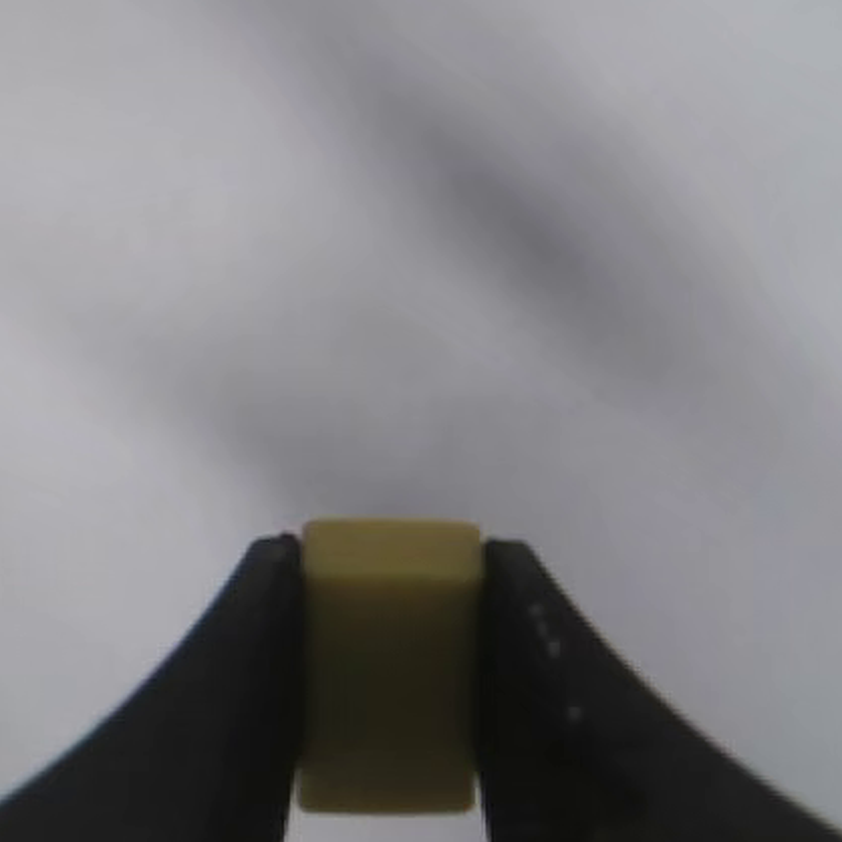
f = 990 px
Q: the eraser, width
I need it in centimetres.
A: 1.8 centimeters
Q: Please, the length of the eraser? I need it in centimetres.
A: 3.5 centimeters
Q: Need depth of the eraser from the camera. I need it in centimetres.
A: 10.9 centimeters
